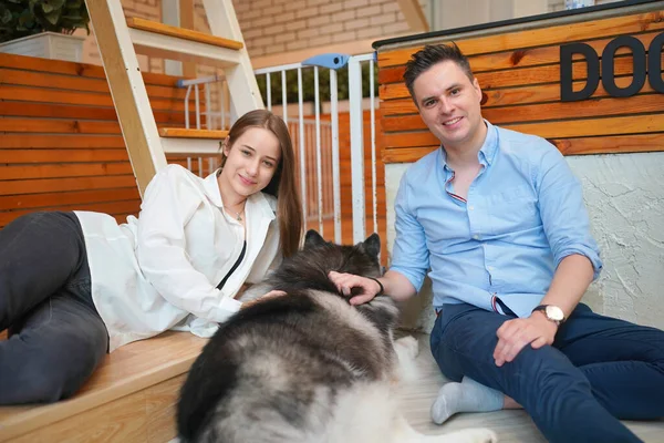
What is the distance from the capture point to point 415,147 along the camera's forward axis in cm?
234

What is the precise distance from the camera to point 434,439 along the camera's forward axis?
1.43m

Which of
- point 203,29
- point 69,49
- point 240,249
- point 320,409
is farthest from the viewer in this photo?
point 203,29

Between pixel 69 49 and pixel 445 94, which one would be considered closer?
pixel 445 94

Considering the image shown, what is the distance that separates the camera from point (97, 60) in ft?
19.7

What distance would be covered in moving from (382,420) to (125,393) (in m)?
0.72

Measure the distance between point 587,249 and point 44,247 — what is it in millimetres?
1654

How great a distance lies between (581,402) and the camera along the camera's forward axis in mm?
1223

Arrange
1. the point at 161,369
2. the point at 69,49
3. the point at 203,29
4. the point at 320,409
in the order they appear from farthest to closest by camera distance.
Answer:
the point at 203,29 → the point at 69,49 → the point at 161,369 → the point at 320,409

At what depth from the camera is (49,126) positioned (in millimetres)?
3236

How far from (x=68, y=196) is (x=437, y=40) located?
99.6 inches

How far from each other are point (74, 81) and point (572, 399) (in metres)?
3.33

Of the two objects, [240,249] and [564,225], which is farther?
[240,249]

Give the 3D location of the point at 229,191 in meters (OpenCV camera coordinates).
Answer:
(-0.41, -0.12, 2.05)

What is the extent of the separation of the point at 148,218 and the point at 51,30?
2402 mm

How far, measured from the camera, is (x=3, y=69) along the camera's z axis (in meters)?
3.00

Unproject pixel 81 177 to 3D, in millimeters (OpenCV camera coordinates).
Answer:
(-1668, -291, 3449)

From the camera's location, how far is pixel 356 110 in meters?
2.56

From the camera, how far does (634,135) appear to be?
1945mm

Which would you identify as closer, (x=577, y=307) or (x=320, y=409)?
(x=320, y=409)

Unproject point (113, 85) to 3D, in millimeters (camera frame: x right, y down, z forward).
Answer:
(-920, -571, 2182)

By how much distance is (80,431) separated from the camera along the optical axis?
1.35 meters

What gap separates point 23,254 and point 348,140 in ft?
15.0
